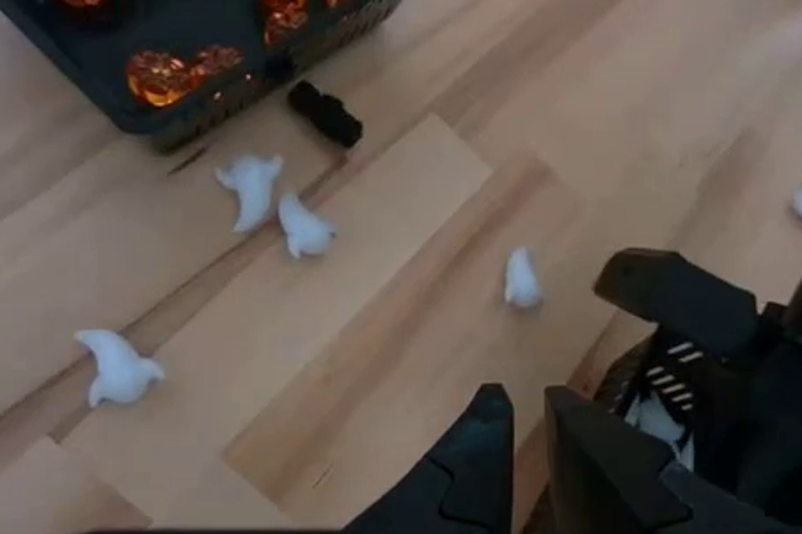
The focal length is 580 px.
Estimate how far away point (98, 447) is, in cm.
19.8
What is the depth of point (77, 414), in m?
0.197
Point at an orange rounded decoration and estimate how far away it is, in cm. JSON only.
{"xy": [158, 80], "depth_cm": 22.2}
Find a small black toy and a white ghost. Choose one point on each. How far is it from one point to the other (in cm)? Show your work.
Small black toy: at (316, 105), depth ≈ 24.5 cm
White ghost: at (128, 371), depth ≈ 19.9 cm
Difference in the image plane ≈ 12.1 cm
Depth difference = 24.5 − 19.9 = 4.6 cm
Straight-line distance = √(difference in the image plane² + depth difference²) = √(12.1² + 4.6²) = 12.9 cm
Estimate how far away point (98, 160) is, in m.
0.217
